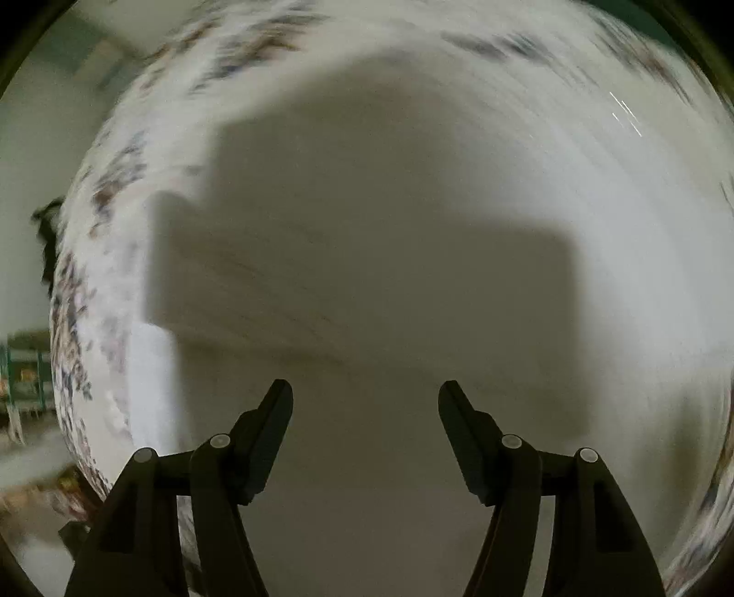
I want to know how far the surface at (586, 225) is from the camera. 150 millimetres.
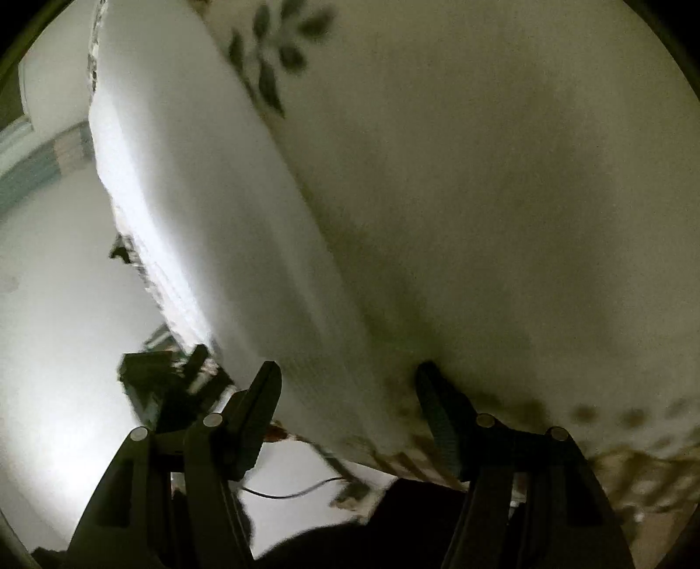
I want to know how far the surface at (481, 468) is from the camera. 56 millimetres.
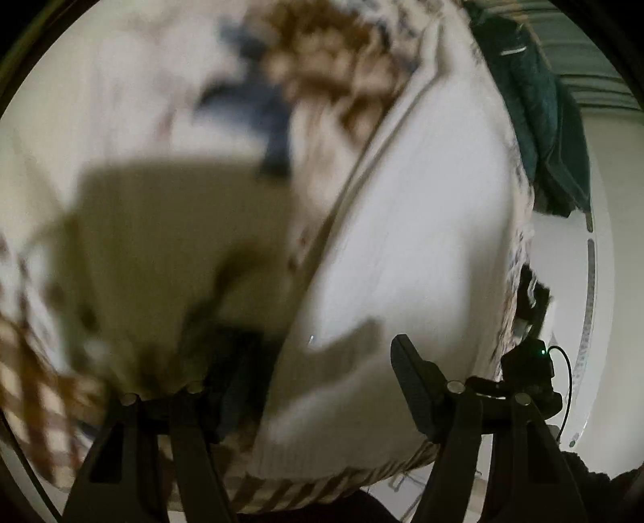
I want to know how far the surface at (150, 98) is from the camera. 49 millimetres.
